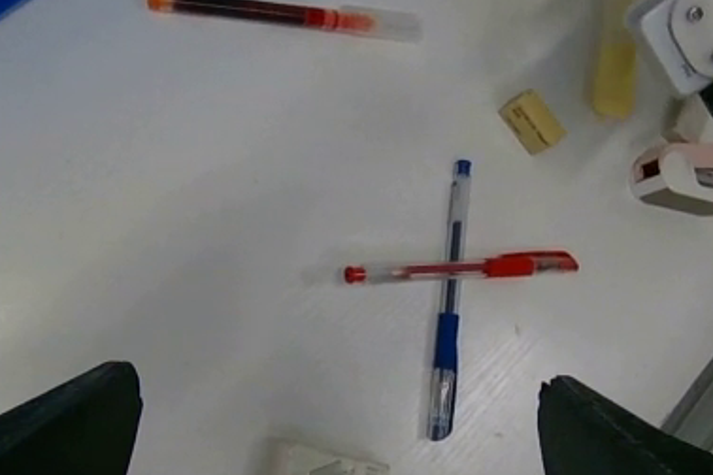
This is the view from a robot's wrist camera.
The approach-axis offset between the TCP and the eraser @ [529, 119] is 25.4 centimetres.
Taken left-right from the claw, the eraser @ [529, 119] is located 9.4 centimetres right.
